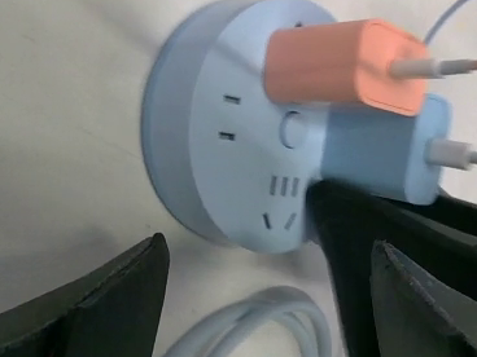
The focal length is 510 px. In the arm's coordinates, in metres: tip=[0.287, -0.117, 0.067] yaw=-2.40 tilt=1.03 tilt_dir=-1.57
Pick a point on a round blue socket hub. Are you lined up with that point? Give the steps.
Round blue socket hub: pixel (233, 158)
Spot straight below the gripper: (147, 214)
Gap right in the image ~ 0.017 m
Gap up in the image ~ 0.022 m
Image right, in the arm's axes = (cos(yaw), sin(yaw)) = (cos(-2.40), sin(-2.40)) = (-0.737, -0.675)
Image up, in the arm's axes = (-sin(yaw), cos(yaw)) = (0.675, -0.737)
Move = gap right * image right + gap up * image up = 0.017 * (-0.737, -0.675) + 0.022 * (0.675, -0.737) = (0.002, -0.028) m
Goal = tip + move = (0.287, -0.117) + (0.002, -0.028) = (0.289, -0.145) m
Length of the move = sqrt(0.002**2 + (-0.028)**2) = 0.028 m
Lined up (within 0.02 m)? 0.028 >= 0.02, so no
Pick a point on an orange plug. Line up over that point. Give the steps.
Orange plug: pixel (335, 64)
Spot straight below the gripper: (147, 214)
Gap right in the image ~ 0.029 m
Gap up in the image ~ 0.055 m
Image right, in the arm's axes = (cos(yaw), sin(yaw)) = (cos(-2.40), sin(-2.40)) = (-0.737, -0.675)
Image up, in the arm's axes = (-sin(yaw), cos(yaw)) = (0.675, -0.737)
Move = gap right * image right + gap up * image up = 0.029 * (-0.737, -0.675) + 0.055 * (0.675, -0.737) = (0.016, -0.060) m
Goal = tip + move = (0.287, -0.117) + (0.016, -0.060) = (0.303, -0.177) m
Length of the move = sqrt(0.016**2 + (-0.060)**2) = 0.062 m
Lined up before the move (within 0.02 m)? 0.062 >= 0.02, so no
